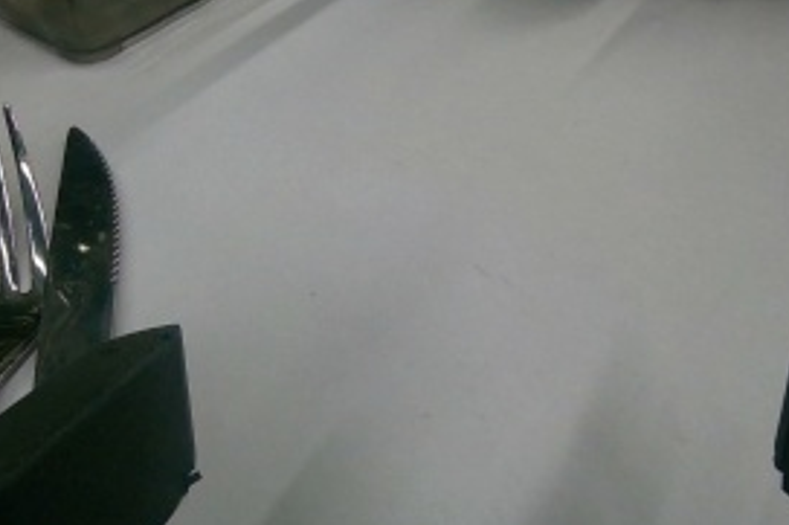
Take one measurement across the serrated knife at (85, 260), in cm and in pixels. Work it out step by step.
Real size ≈ 1.5 cm
Opposite edges: (51, 256), (117, 264)
Size in pixels = √((117 - 51)² + (264 - 256)²) = 66 px
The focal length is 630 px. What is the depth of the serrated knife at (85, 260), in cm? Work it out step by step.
Depth = focal length · real size / size in pixels = 630 · 1.5 / 66 = 14.3 cm
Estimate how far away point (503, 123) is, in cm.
19.5
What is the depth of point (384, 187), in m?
0.173
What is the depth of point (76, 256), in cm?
14.3
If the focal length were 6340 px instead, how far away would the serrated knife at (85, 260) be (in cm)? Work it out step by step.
Depth = focal length · real size / size in pixels = 6340 · 1.5 / 66 = 144.1 cm
